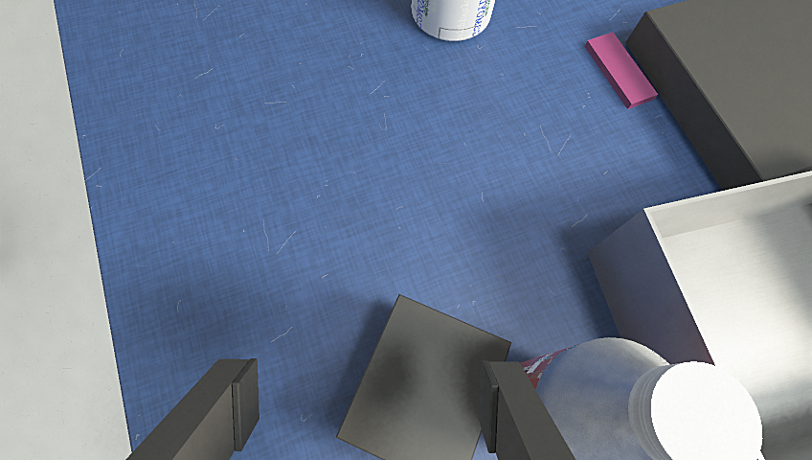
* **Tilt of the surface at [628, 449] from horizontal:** 64 degrees
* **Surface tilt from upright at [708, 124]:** 0 degrees
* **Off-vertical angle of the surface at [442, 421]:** 90 degrees
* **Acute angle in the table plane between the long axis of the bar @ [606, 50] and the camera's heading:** 27 degrees
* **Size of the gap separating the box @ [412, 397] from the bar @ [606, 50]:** 0.214 metres
